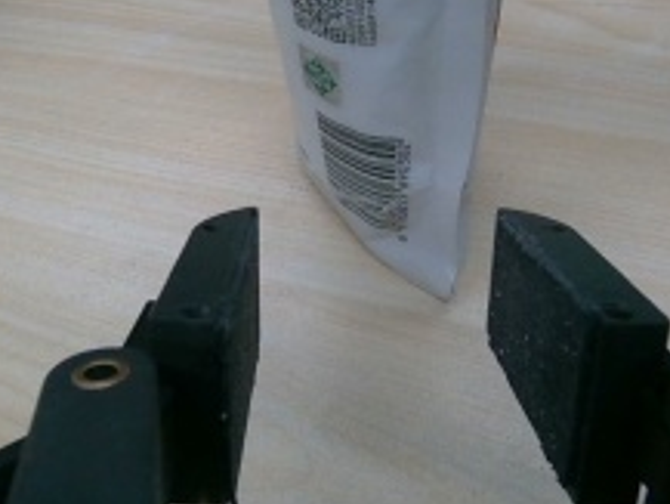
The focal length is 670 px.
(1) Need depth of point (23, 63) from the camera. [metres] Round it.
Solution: 0.26
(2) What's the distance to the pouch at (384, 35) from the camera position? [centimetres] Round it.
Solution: 13
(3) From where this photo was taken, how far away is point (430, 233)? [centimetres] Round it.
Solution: 17
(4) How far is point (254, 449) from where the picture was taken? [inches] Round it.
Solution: 6
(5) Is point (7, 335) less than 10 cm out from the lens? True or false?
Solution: False.
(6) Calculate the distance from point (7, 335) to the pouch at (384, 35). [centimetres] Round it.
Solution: 13
